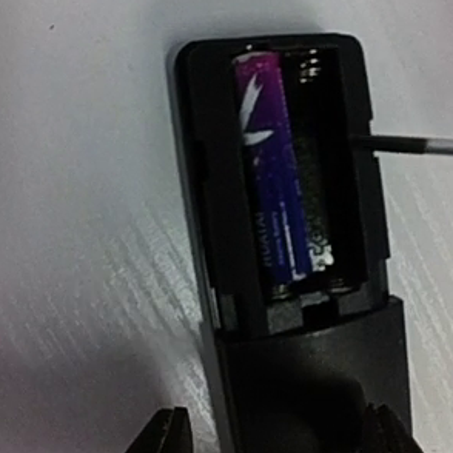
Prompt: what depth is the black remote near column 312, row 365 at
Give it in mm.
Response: 95 mm

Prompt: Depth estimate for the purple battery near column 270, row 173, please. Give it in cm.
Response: 9.4 cm

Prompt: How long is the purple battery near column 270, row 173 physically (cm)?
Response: 4.2 cm

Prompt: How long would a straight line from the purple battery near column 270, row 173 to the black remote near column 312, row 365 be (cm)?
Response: 3.8 cm

